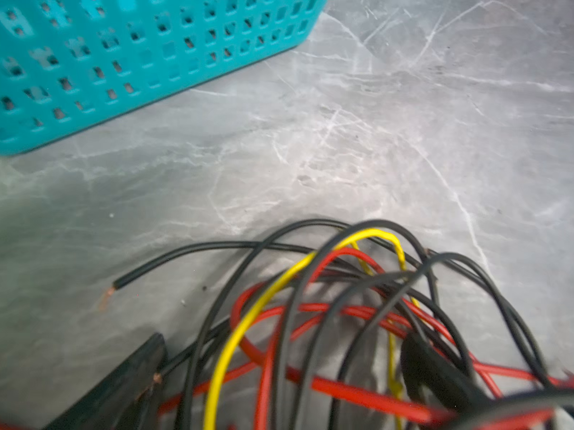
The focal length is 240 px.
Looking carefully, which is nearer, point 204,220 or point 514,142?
point 204,220

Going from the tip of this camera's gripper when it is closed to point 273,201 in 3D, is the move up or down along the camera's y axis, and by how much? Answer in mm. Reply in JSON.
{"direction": "up", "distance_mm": 56}

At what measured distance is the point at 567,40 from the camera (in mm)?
226

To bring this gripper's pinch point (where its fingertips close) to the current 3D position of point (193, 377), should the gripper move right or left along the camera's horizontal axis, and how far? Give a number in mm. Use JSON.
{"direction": "left", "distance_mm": 34}

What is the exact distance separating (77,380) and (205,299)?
5.1cm

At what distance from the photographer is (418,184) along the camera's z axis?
0.145m

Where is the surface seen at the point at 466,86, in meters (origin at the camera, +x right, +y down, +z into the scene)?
(0.137, -0.092, 0.182)

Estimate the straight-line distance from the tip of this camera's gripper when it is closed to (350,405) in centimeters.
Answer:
3.7

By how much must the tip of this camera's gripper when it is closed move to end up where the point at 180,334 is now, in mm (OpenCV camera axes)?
(-44, -3, 5)

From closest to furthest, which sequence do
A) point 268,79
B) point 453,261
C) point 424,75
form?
point 453,261 < point 268,79 < point 424,75

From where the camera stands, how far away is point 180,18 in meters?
0.098

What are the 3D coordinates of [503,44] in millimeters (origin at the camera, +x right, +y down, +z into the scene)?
(189, -140, 208)

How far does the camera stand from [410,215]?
0.137m

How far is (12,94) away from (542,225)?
269 millimetres

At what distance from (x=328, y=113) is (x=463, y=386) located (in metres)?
0.137

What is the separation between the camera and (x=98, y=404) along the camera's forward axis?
2.40 inches

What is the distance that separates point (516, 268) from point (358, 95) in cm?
13.4

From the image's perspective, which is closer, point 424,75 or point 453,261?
point 453,261

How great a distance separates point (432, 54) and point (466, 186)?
11.0cm

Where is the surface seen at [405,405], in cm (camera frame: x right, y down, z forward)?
(3.0, 4.5, 6.2)

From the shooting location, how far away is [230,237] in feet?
0.385

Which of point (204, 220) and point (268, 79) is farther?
point (268, 79)

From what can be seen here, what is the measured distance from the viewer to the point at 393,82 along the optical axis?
17.1cm

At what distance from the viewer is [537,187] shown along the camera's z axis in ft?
0.519

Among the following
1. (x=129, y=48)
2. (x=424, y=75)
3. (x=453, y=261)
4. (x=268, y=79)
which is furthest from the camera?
(x=424, y=75)

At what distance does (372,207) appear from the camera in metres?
0.134

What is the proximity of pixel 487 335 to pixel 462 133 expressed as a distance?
11.9 cm
